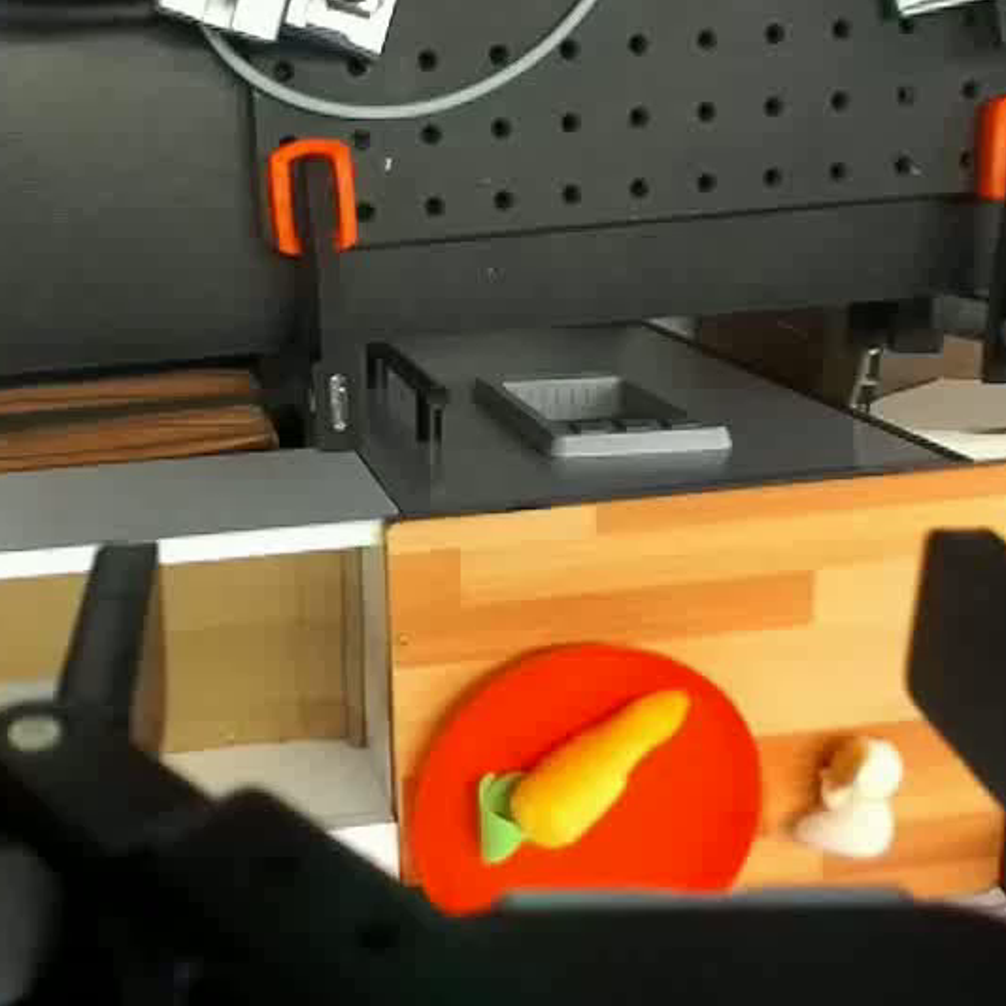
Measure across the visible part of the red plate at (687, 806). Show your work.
Real size: about 19.5 cm
Edges: (404, 785), (760, 758)
Size in the image = sqrt((760 - 404)^2 + (785 - 758)^2) = 357 px
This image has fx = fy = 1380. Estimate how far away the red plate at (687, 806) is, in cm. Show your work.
Distance = focal length * real size / size in the image = 1380 * 19.5 / 357 = 75.4 cm
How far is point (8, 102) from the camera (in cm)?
58.8
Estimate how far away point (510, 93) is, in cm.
58.8
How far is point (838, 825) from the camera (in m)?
0.761
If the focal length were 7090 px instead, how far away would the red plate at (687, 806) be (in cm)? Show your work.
Distance = focal length * real size / size in the image = 7090 * 19.5 / 357 = 387.3 cm
